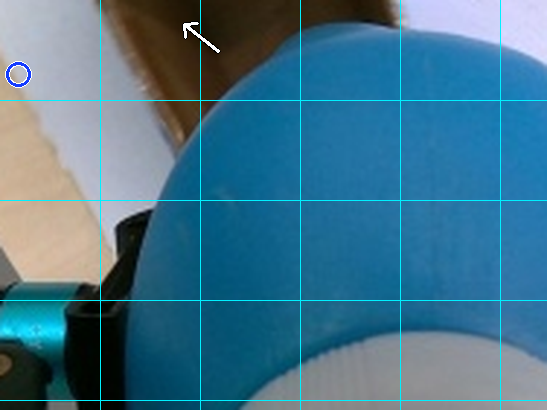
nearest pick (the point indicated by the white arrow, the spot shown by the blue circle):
point indicated by the white arrow
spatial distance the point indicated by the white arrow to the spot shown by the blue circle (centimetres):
13.4
